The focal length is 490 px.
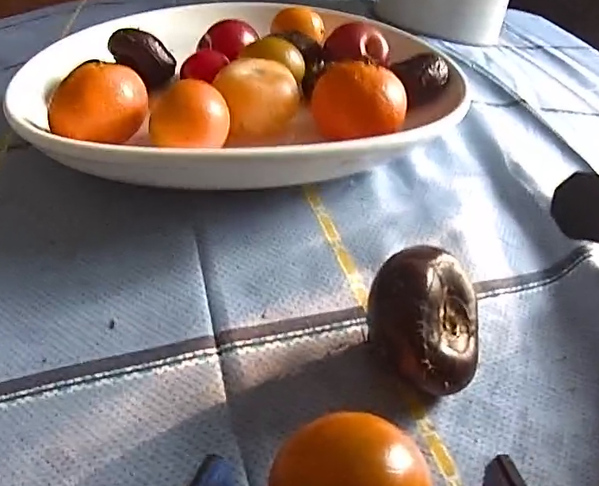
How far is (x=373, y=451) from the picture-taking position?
9.3 cm

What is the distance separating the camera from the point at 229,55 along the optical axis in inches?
10.51

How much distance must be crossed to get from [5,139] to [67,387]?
7.59 inches

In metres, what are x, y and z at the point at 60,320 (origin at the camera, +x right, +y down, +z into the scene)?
(-0.085, 0.023, 0.156)

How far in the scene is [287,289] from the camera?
17.3cm

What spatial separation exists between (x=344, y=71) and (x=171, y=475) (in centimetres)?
18.1

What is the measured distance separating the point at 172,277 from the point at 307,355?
0.06m

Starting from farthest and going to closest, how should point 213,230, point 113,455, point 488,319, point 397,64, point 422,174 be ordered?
1. point 397,64
2. point 422,174
3. point 213,230
4. point 488,319
5. point 113,455

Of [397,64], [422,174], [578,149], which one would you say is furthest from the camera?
[578,149]

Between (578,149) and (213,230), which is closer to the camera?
(213,230)

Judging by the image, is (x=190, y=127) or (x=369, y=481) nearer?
(x=369, y=481)

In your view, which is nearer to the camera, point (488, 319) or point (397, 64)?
point (488, 319)

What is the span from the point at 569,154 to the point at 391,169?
0.14 meters

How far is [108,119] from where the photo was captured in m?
0.20

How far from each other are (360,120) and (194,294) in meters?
0.11

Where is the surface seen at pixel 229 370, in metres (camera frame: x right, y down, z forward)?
(-0.022, 0.038, 0.145)

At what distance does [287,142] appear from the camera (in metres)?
0.23

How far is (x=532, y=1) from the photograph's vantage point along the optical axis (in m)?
1.21

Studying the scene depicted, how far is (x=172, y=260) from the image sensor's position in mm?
180

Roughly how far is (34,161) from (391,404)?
21.7 cm

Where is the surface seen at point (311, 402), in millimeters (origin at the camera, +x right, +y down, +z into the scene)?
(3, 47, 138)

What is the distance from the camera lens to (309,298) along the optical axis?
170mm

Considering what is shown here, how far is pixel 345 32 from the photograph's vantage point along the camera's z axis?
0.935 feet
